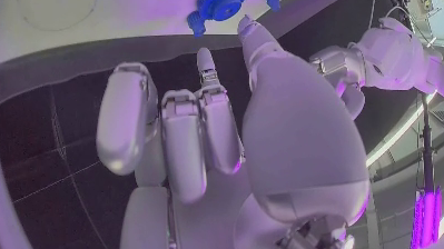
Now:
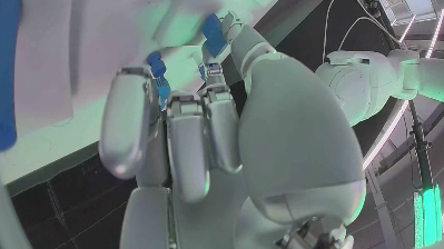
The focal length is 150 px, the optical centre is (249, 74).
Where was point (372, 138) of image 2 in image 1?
[376, 140]
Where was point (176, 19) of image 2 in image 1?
out of view
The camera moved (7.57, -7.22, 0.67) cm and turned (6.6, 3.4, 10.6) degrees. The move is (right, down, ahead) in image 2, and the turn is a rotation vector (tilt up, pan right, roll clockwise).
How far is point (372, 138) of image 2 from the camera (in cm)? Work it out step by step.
In image 1: (376, 140)
Lens distortion: too large to triangulate
Estimated depth ≈ 102.6 cm
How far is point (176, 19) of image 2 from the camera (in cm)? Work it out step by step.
In image 1: out of view, so can't triangulate
Estimated depth ≈ 10.5 cm
